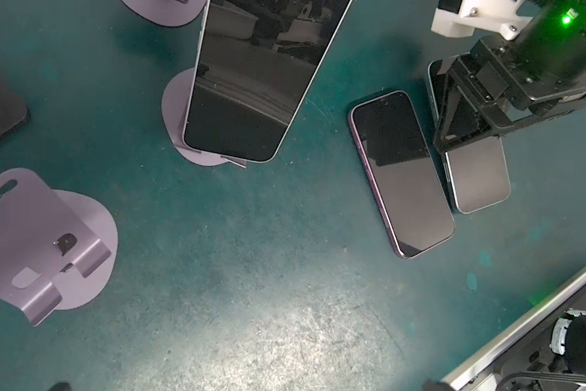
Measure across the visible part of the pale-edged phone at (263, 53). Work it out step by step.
True size ≈ 7.0 cm
Edges: (203, 32), (316, 72)
Apparent size = √((316 − 203)² + (72 − 32)²) = 120 px
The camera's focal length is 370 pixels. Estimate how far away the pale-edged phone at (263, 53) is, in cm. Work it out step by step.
Depth = focal length × true size / apparent size = 370 × 7.0 / 120 = 21.6 cm
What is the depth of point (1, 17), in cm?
29.3
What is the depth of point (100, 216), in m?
0.294
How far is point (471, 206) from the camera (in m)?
0.381
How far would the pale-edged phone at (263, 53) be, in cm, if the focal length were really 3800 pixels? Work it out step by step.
Depth = focal length × true size / apparent size = 3800 × 7.0 / 120 = 221.7 cm
